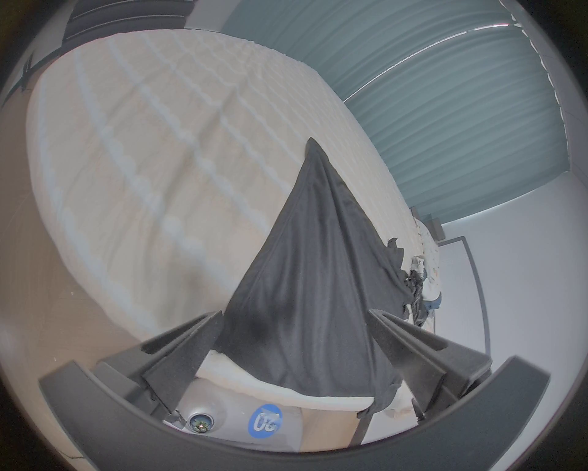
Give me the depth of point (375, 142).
1.269m
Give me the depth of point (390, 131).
1.144m
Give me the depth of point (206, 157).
0.163m
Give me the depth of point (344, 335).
0.223m
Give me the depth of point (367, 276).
0.322m
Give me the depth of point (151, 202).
0.112m
